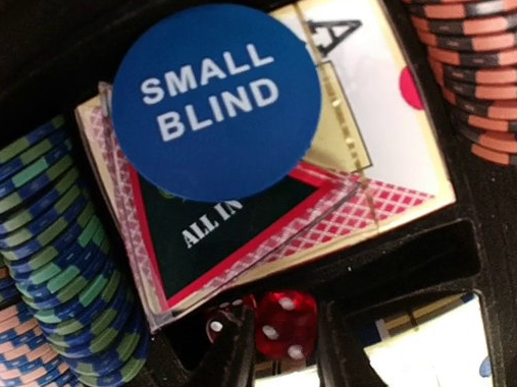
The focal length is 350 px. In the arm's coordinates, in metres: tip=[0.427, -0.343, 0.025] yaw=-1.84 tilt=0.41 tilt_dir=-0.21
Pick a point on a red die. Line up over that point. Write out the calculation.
Red die: pixel (287, 314)
Going straight down, the gripper lands at: (286, 319)
Offset right in the image ≈ 0.001 m
Offset up in the image ≈ 0.005 m
Image right, in the arm's axes = (cos(yaw), sin(yaw)) = (cos(-1.84), sin(-1.84)) = (-0.266, -0.964)
Image up, in the arm's axes = (-sin(yaw), cos(yaw)) = (0.964, -0.266)
Move = offset right · image right + offset up · image up = 0.001 · (-0.266, -0.964) + 0.005 · (0.964, -0.266) = (0.005, -0.002) m
New position = tip + move = (0.427, -0.343) + (0.005, -0.002) = (0.432, -0.345) m
Distance to move = √(0.005² + (-0.002)²) = 0.005 m
Lined up before moving (within 0.02 m)? 0.005 < 0.02, so yes
